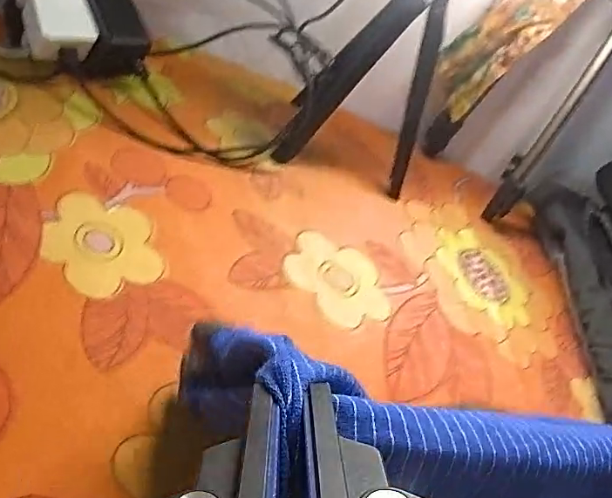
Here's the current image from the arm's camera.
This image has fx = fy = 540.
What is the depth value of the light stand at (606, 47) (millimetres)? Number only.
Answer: 397
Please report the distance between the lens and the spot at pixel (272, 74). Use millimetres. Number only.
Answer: 492
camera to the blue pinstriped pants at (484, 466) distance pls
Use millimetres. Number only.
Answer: 140
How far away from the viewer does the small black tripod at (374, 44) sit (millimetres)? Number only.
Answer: 360
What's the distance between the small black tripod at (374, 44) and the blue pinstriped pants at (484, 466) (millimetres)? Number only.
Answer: 302
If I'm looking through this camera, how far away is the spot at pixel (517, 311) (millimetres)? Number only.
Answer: 421
